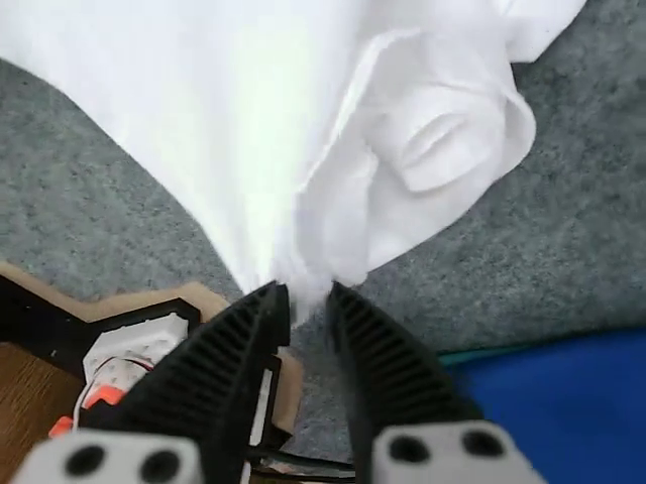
Prompt: Give me the depth of the spot at pixel (408, 446).
[A] 4 cm [B] 2 cm [C] 8 cm [D] 15 cm
Response: C

Prompt: Give me the depth of the spot at pixel (564, 314).
[A] 22 cm [B] 10 cm
Response: A

Prompt: Give me the depth of the spot at pixel (411, 460).
[A] 4 cm [B] 8 cm [C] 2 cm [D] 14 cm
Response: B

Prompt: Give me the depth of the spot at pixel (509, 421).
[A] 20 cm [B] 12 cm
Response: A

Prompt: Give me the depth of the spot at pixel (72, 143).
[A] 20 cm [B] 39 cm [C] 10 cm [D] 78 cm
Response: A

Prompt: Give me the depth of the spot at pixel (451, 266).
[A] 10 cm [B] 21 cm [C] 96 cm [D] 45 cm
Response: B

Prompt: Is the spot at pixel (32, 397) out past 10 cm from the camera?
[A] Yes [B] No
Response: A

Prompt: Distance from the spot at pixel (408, 446) to the spot at pixel (72, 143)?
[A] 18 cm [B] 10 cm
Response: A

